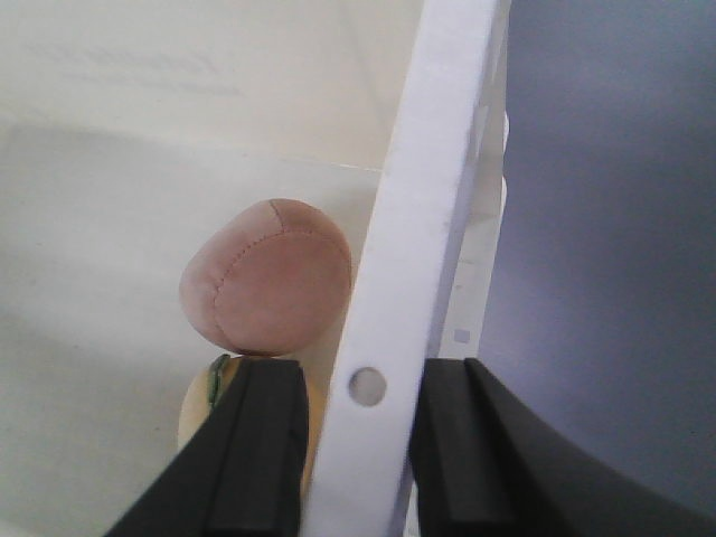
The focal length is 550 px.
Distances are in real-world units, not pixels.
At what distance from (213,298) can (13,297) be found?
21.3 cm

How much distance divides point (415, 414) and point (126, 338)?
0.984 feet

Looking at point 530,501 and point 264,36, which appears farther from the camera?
point 264,36

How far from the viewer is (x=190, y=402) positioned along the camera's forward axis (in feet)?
0.877

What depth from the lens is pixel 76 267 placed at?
384 millimetres

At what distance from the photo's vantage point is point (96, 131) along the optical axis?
1.331 feet

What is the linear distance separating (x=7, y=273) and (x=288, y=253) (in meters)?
0.248

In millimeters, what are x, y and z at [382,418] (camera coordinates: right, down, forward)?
(4, 27, 91)

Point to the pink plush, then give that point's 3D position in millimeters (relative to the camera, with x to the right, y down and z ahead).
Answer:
[269,291], at (-43, 19, 268)

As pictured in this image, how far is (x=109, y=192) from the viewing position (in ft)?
1.296

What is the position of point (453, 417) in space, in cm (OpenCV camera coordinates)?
(1.6, 2.7, 9.1)

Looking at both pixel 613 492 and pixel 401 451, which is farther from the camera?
pixel 401 451

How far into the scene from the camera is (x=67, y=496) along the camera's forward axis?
33.6cm

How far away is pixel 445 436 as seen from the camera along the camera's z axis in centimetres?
8.7

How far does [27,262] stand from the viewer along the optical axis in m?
0.398

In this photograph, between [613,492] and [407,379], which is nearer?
[613,492]

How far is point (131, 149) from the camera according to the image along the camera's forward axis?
1.299 feet
